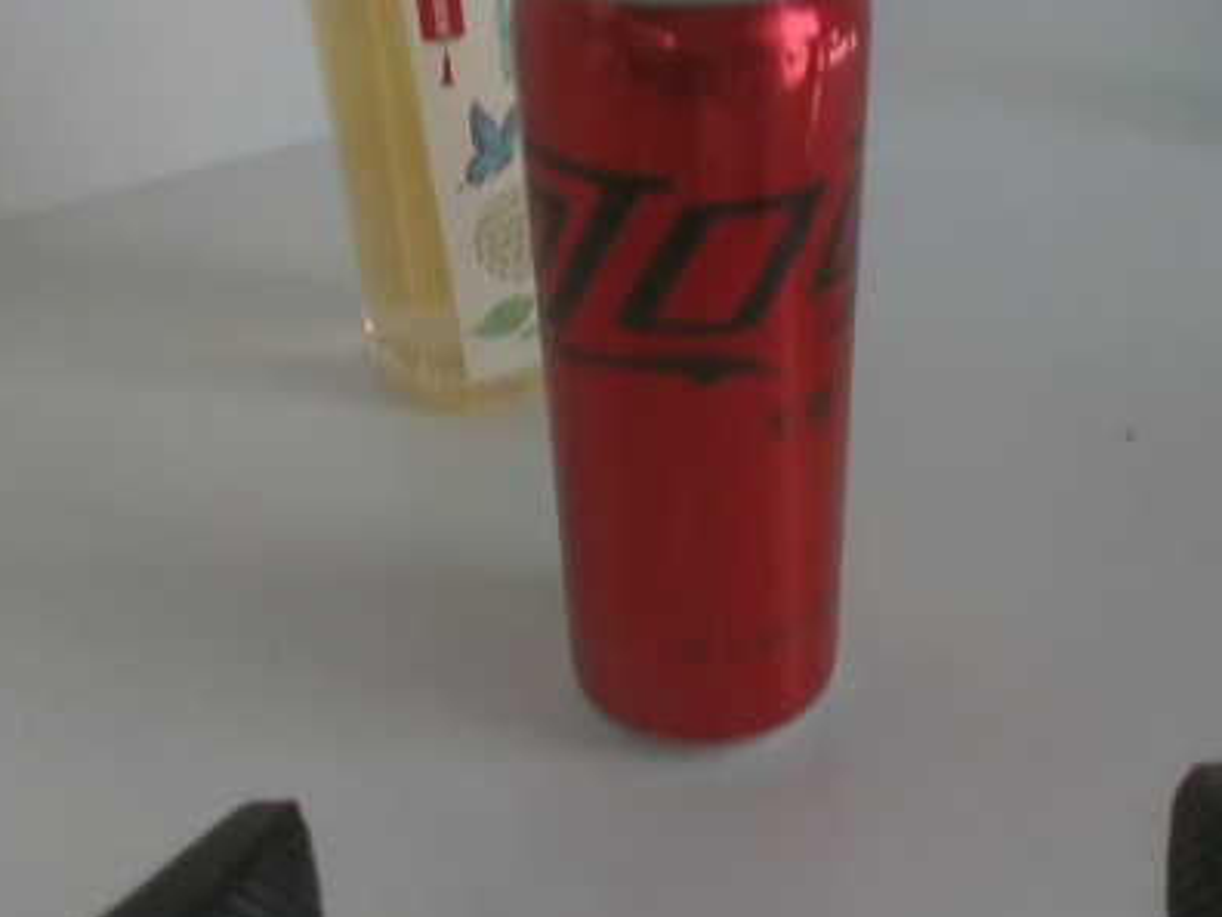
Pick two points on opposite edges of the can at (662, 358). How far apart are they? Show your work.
Actual size ~ 5.2 cm
Opposite edges: (544, 358), (850, 358)
Size in pixels = 850 - 544 = 306 px
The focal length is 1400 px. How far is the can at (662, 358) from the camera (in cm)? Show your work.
Depth = focal length * actual size / size in pixels = 1400 * 5.2 / 306 = 23.8 cm
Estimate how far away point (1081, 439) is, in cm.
37.2
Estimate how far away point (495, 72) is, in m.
0.335
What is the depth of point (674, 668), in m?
0.261
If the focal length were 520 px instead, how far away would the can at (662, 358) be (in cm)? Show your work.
Depth = focal length * actual size / size in pixels = 520 * 5.2 / 306 = 8.8 cm
